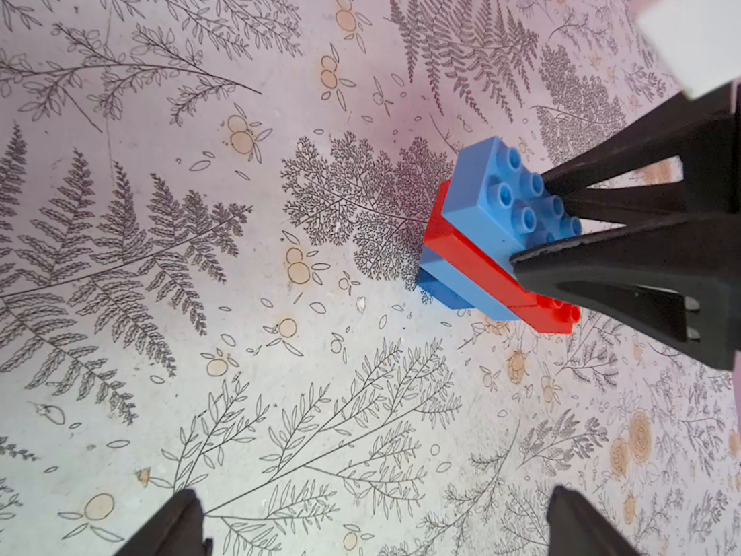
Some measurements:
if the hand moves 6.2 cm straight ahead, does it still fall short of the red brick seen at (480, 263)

yep

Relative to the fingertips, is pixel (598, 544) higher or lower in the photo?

lower

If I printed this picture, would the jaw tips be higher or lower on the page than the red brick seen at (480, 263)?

lower

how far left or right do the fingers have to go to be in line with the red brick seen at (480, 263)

right 4.1 cm

